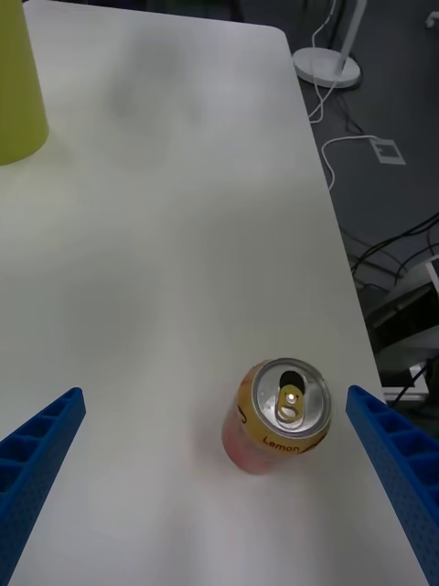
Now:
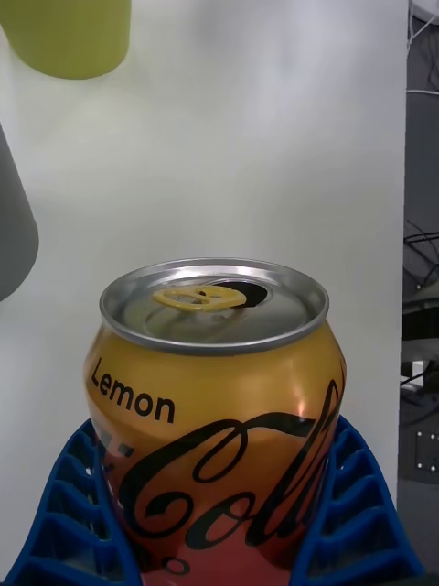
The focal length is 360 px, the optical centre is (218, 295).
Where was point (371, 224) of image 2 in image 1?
[305, 228]
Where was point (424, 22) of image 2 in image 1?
[328, 88]
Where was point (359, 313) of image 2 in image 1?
[314, 309]
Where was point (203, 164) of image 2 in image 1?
[130, 210]
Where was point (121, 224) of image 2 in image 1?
[55, 277]
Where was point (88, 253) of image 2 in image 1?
[23, 309]
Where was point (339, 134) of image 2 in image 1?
[256, 161]
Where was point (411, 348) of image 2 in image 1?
[399, 352]
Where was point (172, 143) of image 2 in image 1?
[98, 198]
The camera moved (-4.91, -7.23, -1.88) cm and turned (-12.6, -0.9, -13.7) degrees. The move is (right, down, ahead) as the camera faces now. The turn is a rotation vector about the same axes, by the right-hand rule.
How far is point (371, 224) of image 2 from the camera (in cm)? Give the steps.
Same point in image 1: (305, 228)
Lens distortion: small
With the camera's turn undone = (305, 228) rotated by (12.6, 0.9, 13.7) degrees = (341, 167)
Shift in y = 167 - 224 = -57 px
Pixels from centre = 167 - 295 = -128 px
Depth = (focal length * move down - pixels from centre * move ahead) / shift = (360 * (-7.23) - (-128) * (-1.88)) / (-57) = (-2602.8 - 240.64) / (-57) = -2843.44 / (-57) = 49.9 cm
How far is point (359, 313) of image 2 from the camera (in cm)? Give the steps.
Same point in image 1: (314, 309)
Lens distortion: small
With the camera's turn undone = (314, 309) rotated by (12.6, 0.9, 13.7) degrees = (324, 253)
Shift in y = 253 - 313 = -60 px
Pixels from centre = 253 - 295 = -42 px
Depth = (focal length * move down - pixels from centre * move ahead) / shift = (360 * (-7.23) - (-42) * (-1.88)) / (-60) = (-2602.8 - 78.96) / (-60) = -2681.76 / (-60) = 44.7 cm
